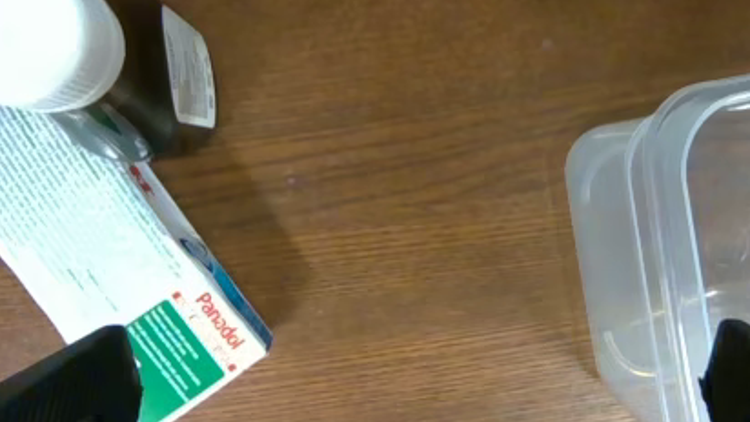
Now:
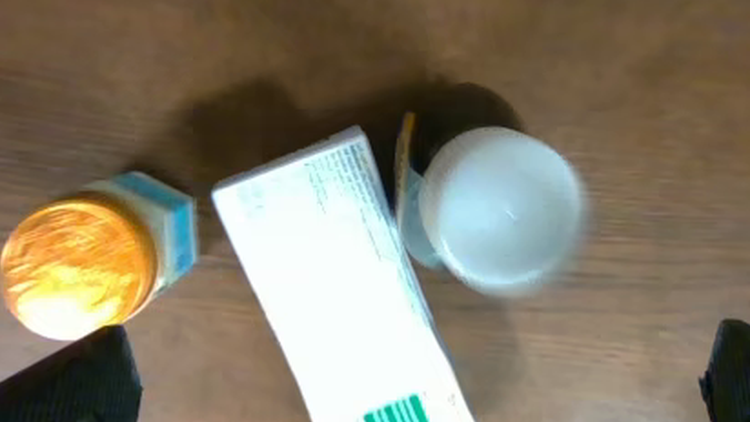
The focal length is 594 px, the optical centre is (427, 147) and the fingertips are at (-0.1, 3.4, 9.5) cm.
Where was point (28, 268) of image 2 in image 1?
out of view
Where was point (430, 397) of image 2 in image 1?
[182, 300]
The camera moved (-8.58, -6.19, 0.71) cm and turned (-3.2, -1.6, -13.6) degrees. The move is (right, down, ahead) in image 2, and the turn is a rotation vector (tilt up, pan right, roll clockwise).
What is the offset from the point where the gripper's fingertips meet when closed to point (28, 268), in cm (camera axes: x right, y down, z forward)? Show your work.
In image 1: out of view, so can't triangulate
Depth ~ 15.8 cm
Right of the camera ~ -10.8 cm
Down from the camera ~ 3.3 cm
Offset = (right, down, depth) - fingertips = (-10.8, 3.3, 15.8) - (-0.1, 3.4, 9.5) = (-10.7, -0.1, 6.3) cm
Between the fingers? no
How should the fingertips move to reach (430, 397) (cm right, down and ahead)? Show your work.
In image 1: (182, 300)
Lens distortion: small
Without the rotation = (182, 300) rotated by (3.2, 1.6, 13.6) degrees = (179, 206)
Shift in x = 179 - 430 = -251 px
Pixels from centre = 179 - 427 = -248 px
Depth = (focal length * move right - pixels from centre * move ahead) / shift = (594 * (-8.58) - (-248) * 0.71) / (-251) = (-5096.52 - (-176.08)) / (-251) = -4920.44 / (-251) = 19.6 cm
Right of the camera = (x - centre x) * depth / focal length = (430 - 427) * 19.6 / 594 = 0.1 cm
Down from the camera = (y - centre y) * depth / focal length = (397 - 147) * 19.6 / 594 = 8.2 cm
Offset = (right, down, depth) - fingertips = (0.1, 8.2, 19.6) - (-0.1, 3.4, 9.5) = (0.2, 4.8, 10.1) cm
Between the fingers? no
